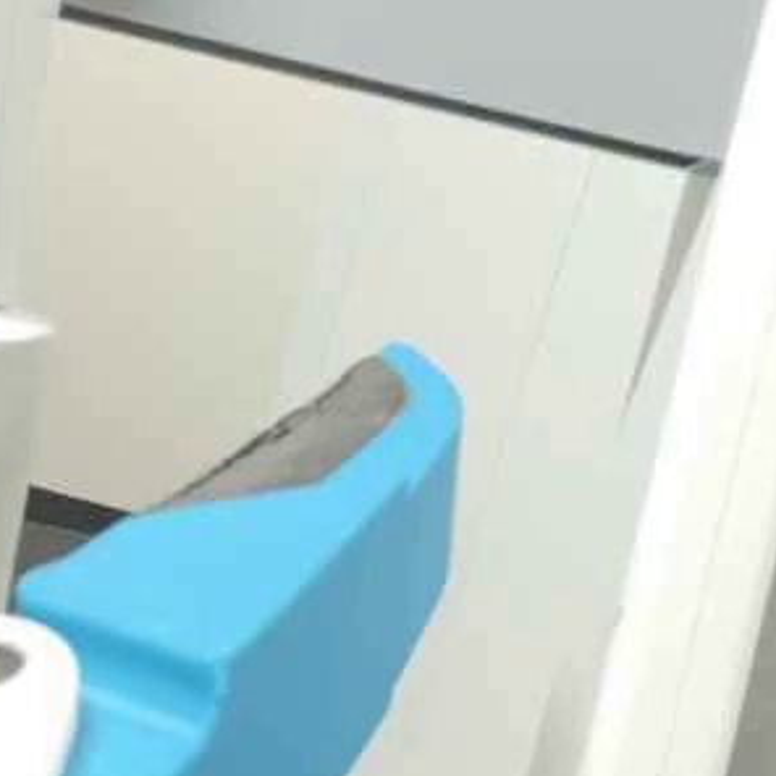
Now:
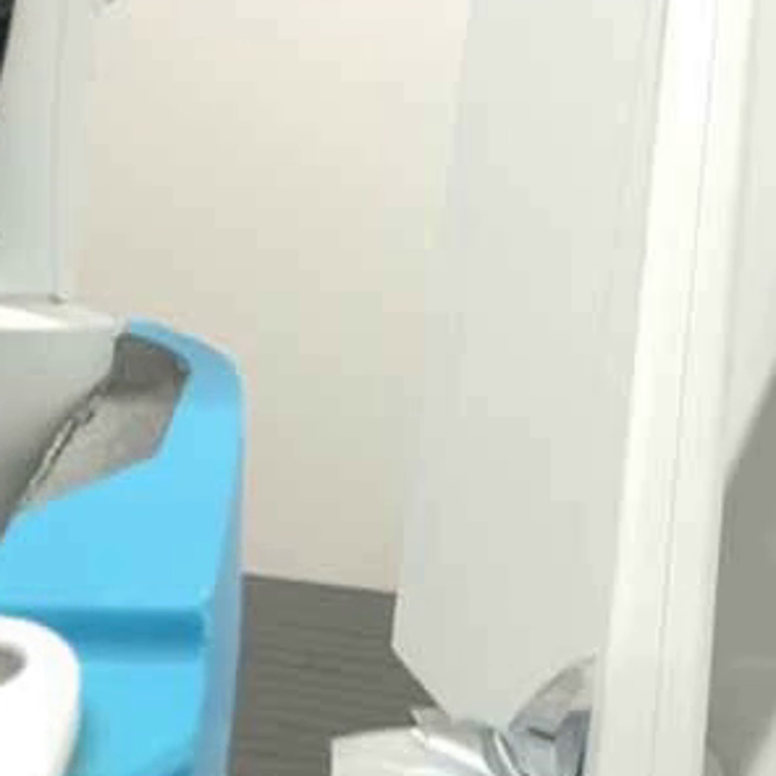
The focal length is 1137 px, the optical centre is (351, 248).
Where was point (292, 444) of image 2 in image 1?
[126, 346]
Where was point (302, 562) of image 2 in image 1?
[123, 468]
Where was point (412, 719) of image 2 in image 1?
hidden
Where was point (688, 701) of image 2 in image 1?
out of view
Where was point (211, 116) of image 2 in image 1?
out of view
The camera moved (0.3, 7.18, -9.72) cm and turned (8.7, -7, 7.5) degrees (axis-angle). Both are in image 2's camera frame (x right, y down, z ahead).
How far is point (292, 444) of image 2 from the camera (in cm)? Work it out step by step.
In image 1: (126, 346)
Lens distortion: small
Corrected for the turn = (126, 346) rotated by (-8.7, 7, -7.5) degrees = (290, 540)
Shift in y = 540 - 444 = 96 px
Pixels from centre = 540 - 248 = 292 px
Depth = (focal length × move down - pixels from centre × move ahead) / shift = (1137 × 7.18 - 292 × (-9.72)) / 96 = (8163.66 - (-2838.24)) / 96 = 11001.9 / 96 = 114.6 cm
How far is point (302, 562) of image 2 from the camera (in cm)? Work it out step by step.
In image 1: (123, 468)
Lens distortion: small
Corrected for the turn = (123, 468) rotated by (-8.7, 7, -7.5) degrees = (301, 669)
Shift in y = 669 - 562 = 107 px
Pixels from centre = 669 - 248 = 421 px
Depth = (focal length × move down - pixels from centre × move ahead) / shift = (1137 × 7.18 - 421 × (-9.72)) / 107 = (8163.66 - (-4092.12)) / 107 = 12255.78 / 107 = 114.5 cm
